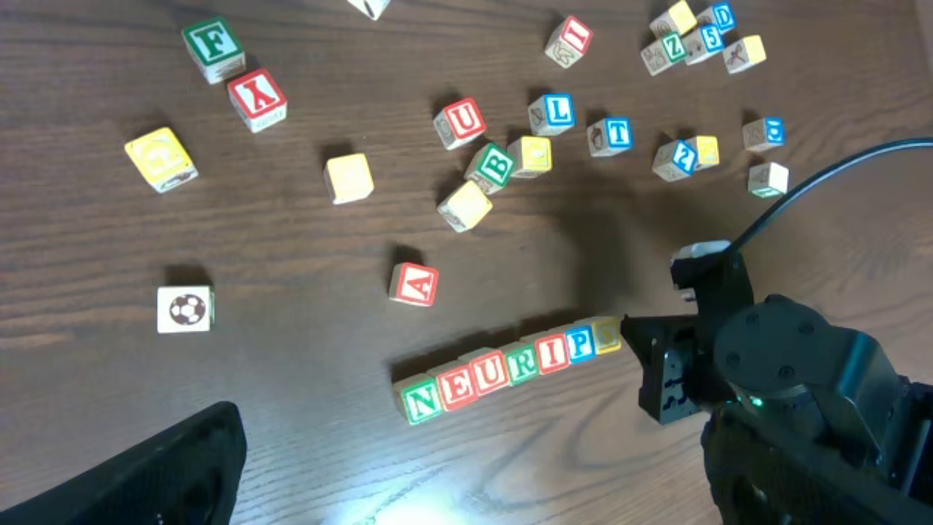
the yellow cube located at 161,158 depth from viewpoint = 316 millimeters.
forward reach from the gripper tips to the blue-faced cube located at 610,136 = 397 millimeters.
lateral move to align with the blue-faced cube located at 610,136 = Right 136 millimeters.
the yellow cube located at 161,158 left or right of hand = Left.
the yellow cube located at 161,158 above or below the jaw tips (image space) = Above.
